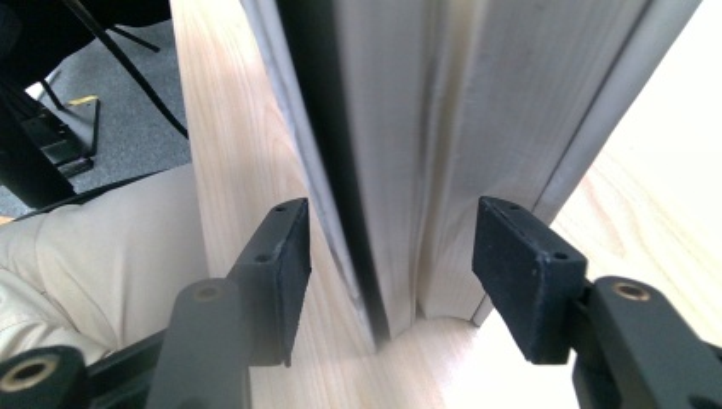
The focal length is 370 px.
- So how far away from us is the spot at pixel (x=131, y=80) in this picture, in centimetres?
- 155.7 centimetres
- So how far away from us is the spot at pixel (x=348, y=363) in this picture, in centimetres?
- 20.5 centimetres
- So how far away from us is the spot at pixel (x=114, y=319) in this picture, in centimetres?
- 33.7 centimetres
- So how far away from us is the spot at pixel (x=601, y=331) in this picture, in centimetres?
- 6.5 centimetres
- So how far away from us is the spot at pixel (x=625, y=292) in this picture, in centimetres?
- 6.9 centimetres
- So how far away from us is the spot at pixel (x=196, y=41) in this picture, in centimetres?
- 39.2 centimetres
